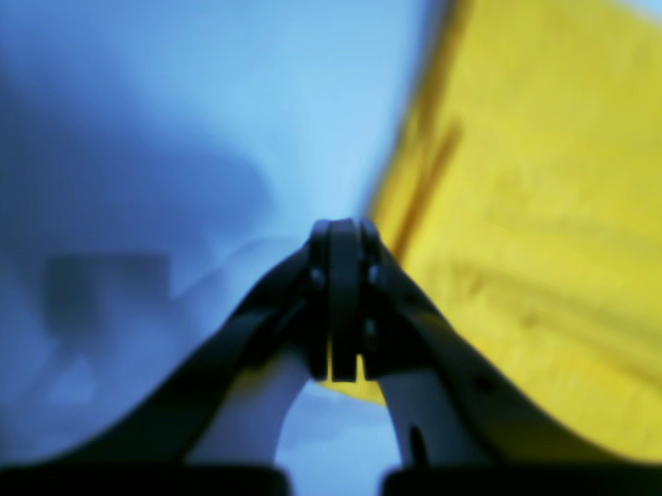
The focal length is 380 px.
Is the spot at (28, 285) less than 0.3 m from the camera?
yes
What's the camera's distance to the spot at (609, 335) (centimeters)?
Maybe 16.5 cm.
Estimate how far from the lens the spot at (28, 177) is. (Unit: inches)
I'd estimate 6.5 in.
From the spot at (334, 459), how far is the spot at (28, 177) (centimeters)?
They're about 18.0 cm apart.
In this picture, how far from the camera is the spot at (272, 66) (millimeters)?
Around 161 mm.
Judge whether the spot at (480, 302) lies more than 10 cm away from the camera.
yes
